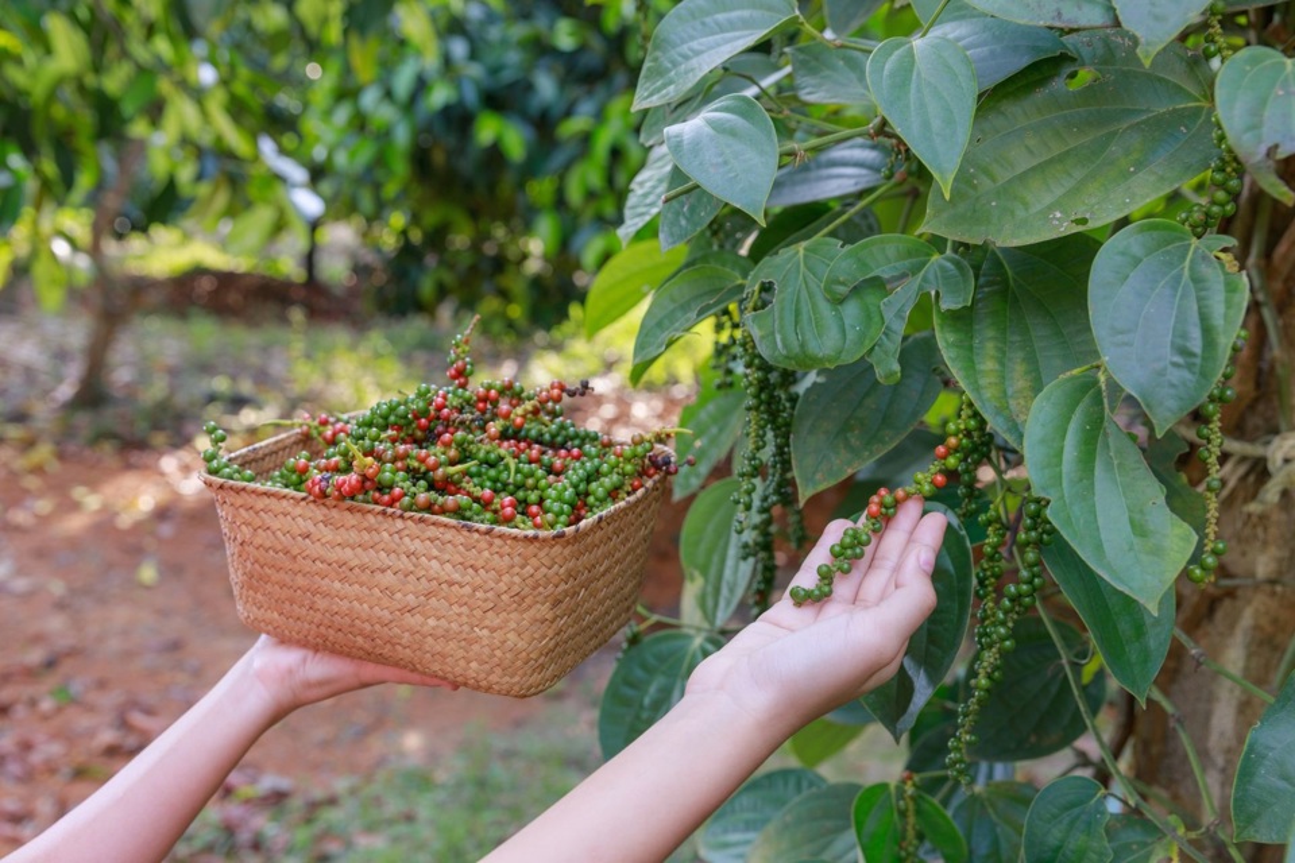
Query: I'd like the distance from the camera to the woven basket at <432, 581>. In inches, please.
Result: ~40.4 in
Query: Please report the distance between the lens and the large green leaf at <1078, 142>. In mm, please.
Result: ~962 mm
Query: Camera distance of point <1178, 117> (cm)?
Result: ~95.4 cm
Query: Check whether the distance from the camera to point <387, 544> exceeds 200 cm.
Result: no
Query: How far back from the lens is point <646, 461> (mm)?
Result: ~1106 mm
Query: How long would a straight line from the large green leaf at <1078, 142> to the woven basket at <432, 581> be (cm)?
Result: ~43.2 cm
